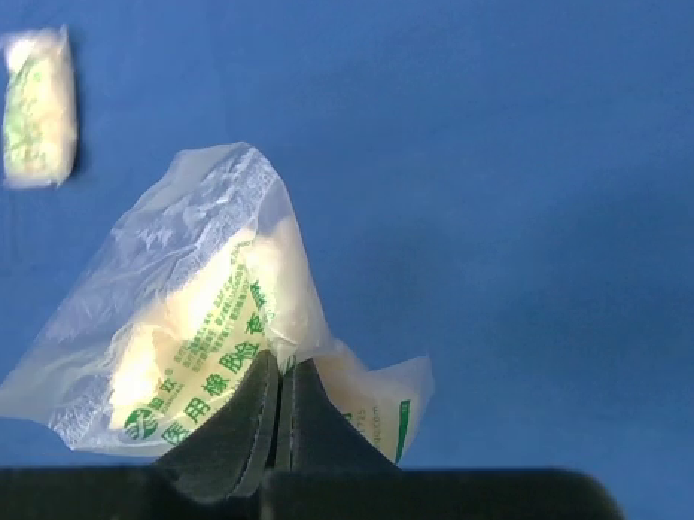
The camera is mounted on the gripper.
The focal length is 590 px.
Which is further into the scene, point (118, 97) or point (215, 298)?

Point (118, 97)

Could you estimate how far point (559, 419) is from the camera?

0.276 m

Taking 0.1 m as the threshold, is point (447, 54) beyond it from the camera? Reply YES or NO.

YES

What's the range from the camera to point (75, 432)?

0.157 m

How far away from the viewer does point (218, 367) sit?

0.146 m

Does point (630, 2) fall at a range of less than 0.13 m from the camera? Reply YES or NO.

NO

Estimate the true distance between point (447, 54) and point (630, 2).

0.079 m

